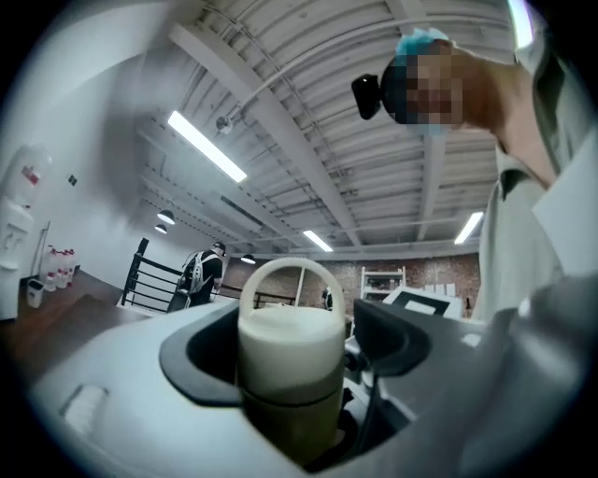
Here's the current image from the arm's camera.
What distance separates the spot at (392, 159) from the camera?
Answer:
Estimated at 1.569 m.
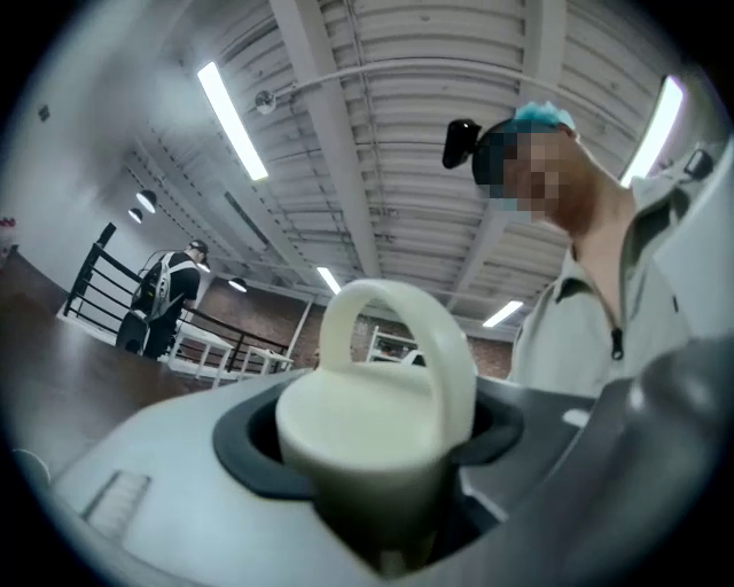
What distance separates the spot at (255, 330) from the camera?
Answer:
Estimated at 4.213 m.
